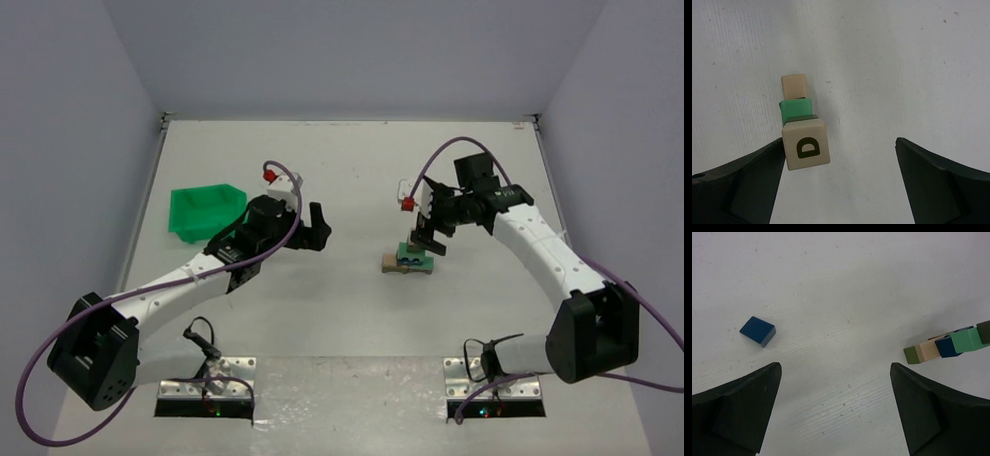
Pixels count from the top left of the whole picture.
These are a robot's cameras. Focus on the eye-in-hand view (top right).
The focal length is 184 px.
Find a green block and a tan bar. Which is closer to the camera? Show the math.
Green block: pixel (797, 110), depth ≈ 17.9 cm
Tan bar: pixel (795, 86), depth ≈ 23.0 cm
Compare the depths: 17.9 < 23.0
Closer: green block
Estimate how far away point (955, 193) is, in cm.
7.1
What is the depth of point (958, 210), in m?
0.069
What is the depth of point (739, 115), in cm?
25.8
